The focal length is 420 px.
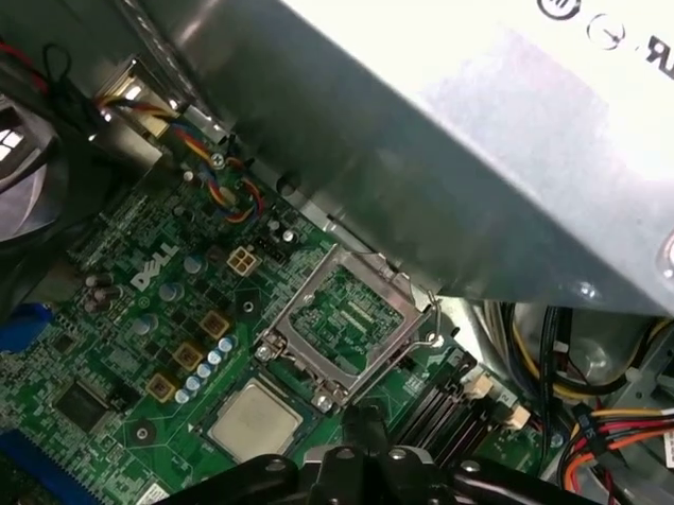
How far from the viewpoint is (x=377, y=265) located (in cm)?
19.3

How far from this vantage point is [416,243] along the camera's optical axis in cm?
13.3

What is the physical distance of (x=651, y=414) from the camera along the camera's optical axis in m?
0.16

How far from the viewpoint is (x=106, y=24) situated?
141mm

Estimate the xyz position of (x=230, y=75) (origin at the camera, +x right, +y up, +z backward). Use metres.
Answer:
(-0.030, 0.049, -0.118)

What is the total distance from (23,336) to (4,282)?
0.06 metres

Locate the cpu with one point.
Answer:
(254,419)

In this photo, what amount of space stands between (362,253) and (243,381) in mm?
80

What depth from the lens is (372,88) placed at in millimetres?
64

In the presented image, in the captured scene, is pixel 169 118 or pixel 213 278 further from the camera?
pixel 213 278

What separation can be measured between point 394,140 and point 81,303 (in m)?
0.18

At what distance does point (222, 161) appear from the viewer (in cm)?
19.1

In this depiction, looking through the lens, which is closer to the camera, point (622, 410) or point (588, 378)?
point (622, 410)

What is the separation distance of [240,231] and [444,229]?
4.80 inches

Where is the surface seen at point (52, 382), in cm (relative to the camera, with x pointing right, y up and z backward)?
(-13.2, -6.0, -19.2)

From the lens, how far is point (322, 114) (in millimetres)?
91

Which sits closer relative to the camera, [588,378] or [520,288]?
[520,288]

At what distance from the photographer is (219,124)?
20.7 centimetres
